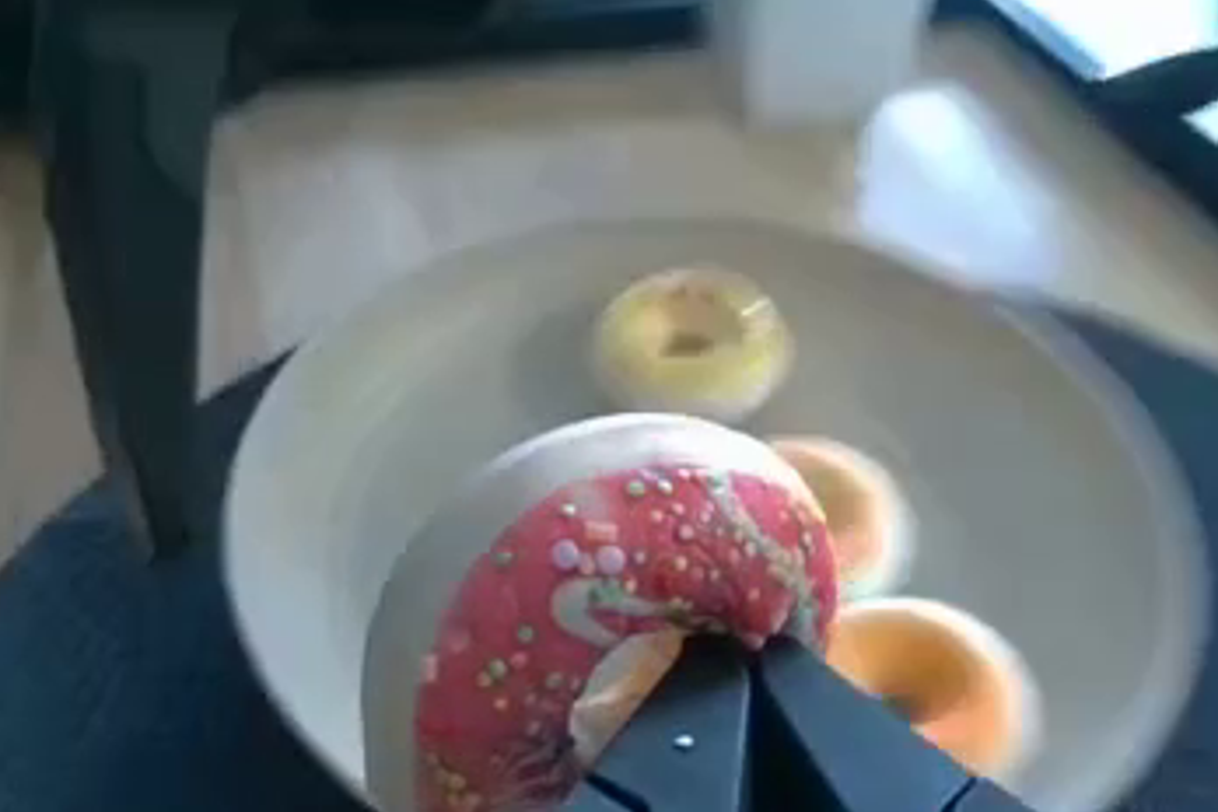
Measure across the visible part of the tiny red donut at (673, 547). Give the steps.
Real size ≈ 4.4 cm
Edges: (421, 752), (797, 489)
Apparent size = √((797 − 421)² + (752 − 489)²) = 459 px
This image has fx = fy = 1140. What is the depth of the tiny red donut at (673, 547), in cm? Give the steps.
Depth = focal length × real size ÷ apparent size = 1140 × 4.4 ÷ 459 = 10.9 cm
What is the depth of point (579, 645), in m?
0.10
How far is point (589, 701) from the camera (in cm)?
10.3
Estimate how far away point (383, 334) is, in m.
0.28
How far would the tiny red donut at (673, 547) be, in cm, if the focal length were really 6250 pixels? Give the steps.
Depth = focal length × real size ÷ apparent size = 6250 × 4.4 ÷ 459 = 59.9 cm
